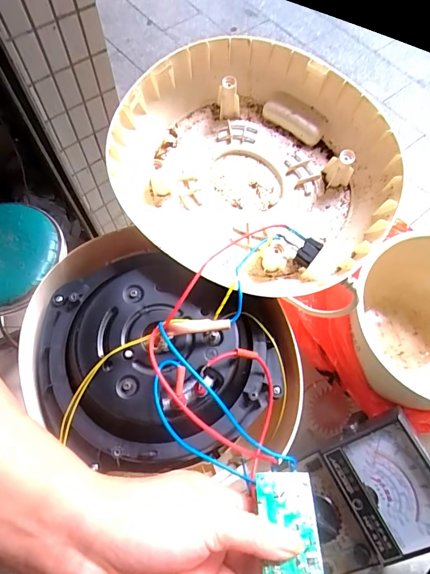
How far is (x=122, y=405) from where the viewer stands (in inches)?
11.52

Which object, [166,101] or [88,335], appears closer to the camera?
[88,335]

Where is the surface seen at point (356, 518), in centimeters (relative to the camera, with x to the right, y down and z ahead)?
(13.6, 22.2, 35.7)

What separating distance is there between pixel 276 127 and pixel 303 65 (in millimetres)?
62

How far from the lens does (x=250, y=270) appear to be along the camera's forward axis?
0.363m

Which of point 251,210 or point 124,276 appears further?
point 251,210

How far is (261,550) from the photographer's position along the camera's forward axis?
8.89 inches

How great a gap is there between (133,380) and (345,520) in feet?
0.850

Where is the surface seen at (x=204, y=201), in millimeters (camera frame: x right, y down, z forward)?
(-10, -88, 385)

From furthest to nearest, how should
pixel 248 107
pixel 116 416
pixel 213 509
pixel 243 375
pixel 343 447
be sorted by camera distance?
pixel 248 107 → pixel 343 447 → pixel 243 375 → pixel 116 416 → pixel 213 509

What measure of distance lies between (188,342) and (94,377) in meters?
0.080

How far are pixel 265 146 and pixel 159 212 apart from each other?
13.4cm

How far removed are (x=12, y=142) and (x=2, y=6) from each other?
1.940ft

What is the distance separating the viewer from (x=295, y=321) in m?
0.473

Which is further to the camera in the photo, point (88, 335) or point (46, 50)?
point (46, 50)

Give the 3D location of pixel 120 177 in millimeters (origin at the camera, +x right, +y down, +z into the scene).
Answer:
(-88, -102, 346)

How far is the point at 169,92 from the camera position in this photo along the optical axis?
1.290 feet

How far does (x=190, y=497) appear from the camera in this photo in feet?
0.739

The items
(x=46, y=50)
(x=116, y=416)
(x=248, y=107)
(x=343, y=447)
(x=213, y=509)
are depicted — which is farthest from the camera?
(x=46, y=50)

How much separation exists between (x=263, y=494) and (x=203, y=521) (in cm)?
6.7

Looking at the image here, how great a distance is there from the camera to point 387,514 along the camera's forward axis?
352 millimetres

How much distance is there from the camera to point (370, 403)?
1.396ft

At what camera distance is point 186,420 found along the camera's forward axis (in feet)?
0.968
